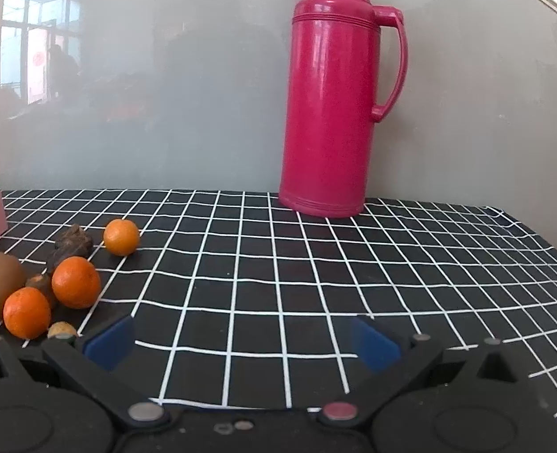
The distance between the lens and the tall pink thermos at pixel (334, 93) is 415 millimetres.
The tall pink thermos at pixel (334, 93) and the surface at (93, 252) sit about 360 millimetres from each other.
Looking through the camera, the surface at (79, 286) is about 219 millimetres away.
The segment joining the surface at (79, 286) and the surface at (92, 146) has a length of 390 millimetres.
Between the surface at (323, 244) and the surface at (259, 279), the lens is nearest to the surface at (259, 279).
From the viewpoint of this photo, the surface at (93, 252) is 318 millimetres away.
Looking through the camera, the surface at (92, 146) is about 510 millimetres away.
